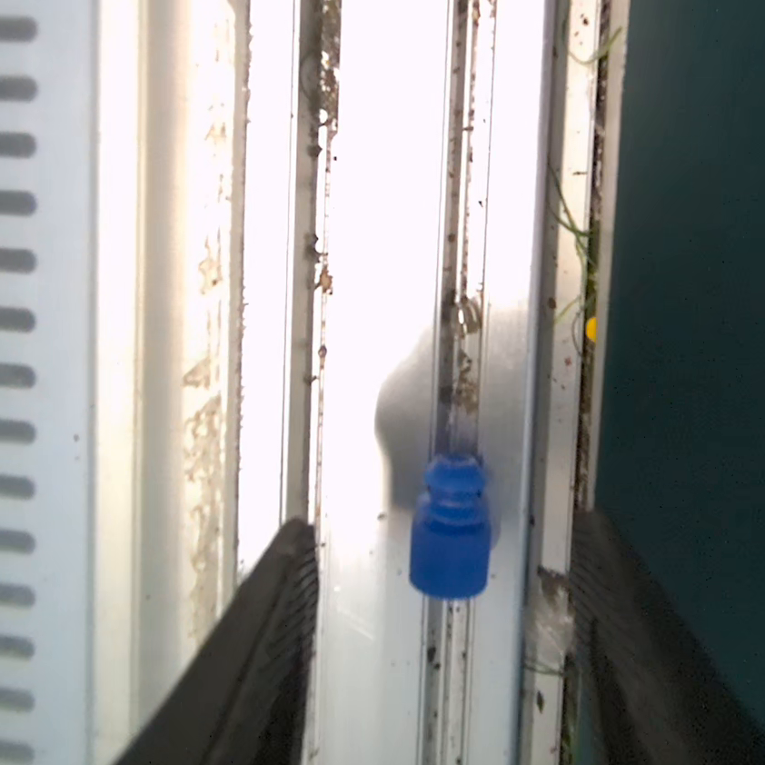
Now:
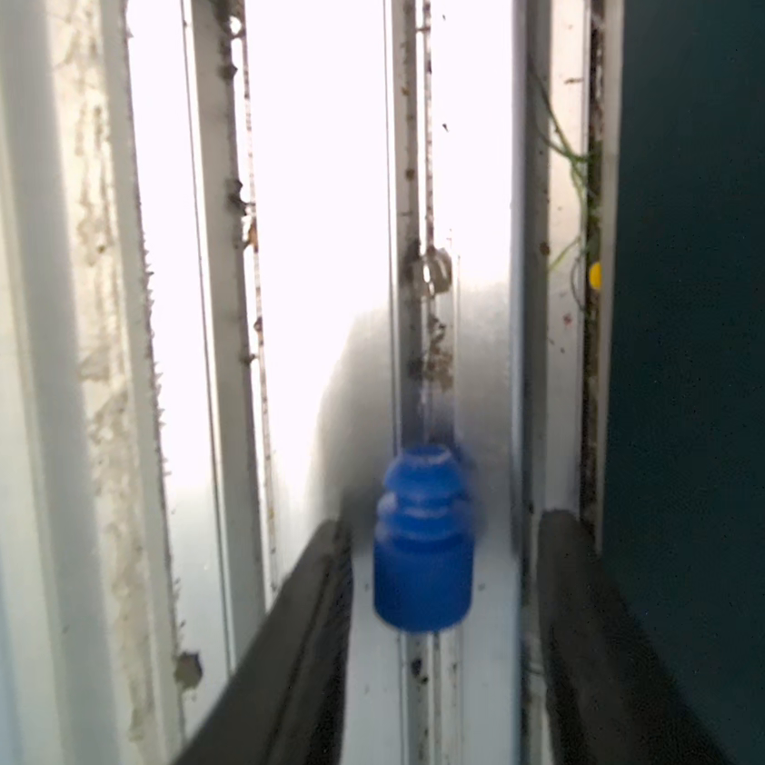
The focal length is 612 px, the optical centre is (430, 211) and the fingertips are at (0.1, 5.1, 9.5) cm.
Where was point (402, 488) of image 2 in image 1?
[437, 483]
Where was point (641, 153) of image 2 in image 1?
[630, 234]
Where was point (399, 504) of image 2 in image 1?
[434, 497]
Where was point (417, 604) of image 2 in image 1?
[446, 576]
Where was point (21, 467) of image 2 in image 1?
[125, 456]
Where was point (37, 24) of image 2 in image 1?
[183, 109]
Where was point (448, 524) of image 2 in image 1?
[473, 514]
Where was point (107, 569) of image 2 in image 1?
[189, 545]
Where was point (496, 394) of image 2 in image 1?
[512, 415]
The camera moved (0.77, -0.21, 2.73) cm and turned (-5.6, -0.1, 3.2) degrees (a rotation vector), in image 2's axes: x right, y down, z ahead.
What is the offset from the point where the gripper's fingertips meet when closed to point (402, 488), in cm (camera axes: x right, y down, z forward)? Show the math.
Match in image 1: (437, 483)
Lens distortion: small
Corrected for the turn = (437, 483) rotated by (5.6, 0.1, -3.2) degrees = (451, 413)
Shift in y = 413 - 488 = -75 px
Pixels from centre = 413 - 211 = 202 px
Depth = (focal length × move down - pixels from centre × move ahead) / shift = (612 × (-0.21) - 202 × 2.73) / (-75) = (-128.52 - 551.46) / (-75) = -679.98 / (-75) = 9.1 cm
Right of the camera ≈ -0.4 cm
Down from the camera ≈ 3.8 cm
Offset = (right, down, depth) - fingertips = (-0.4, 3.8, 9.1) - (0.1, 5.1, 9.5) = (-0.5, -1.3, -0.4) cm
Between the fingers? maybe
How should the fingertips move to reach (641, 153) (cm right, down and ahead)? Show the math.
Match in image 1: (630, 234)
Lens distortion: small
Corrected for the turn = (630, 234) rotated by (5.6, 0.1, -3.2) degrees = (631, 163)
Shift in x = 631 - 641 = -10 px
Pixels from centre = 631 - 430 = 201 px
Depth = (focal length × move right - pixels from centre × move ahead) / shift = (612 × 0.77 - 201 × 2.73) / (-10) = (471.24 - 548.73) / (-10) = -77.49 / (-10) = 7.7 cm
Right of the camera = (x - centre x) × depth / focal length = (641 - 430) × 7.7 / 612 = 2.7 cm
Down from the camera = (y - centre y) × depth / focal length = (153 - 211) × 7.7 / 612 = -0.7 cm
Offset = (right, down, depth) - fingertips = (2.7, -0.7, 7.7) - (0.1, 5.1, 9.5) = (2.6, -5.8, -1.8) cm
Between the fingers? no
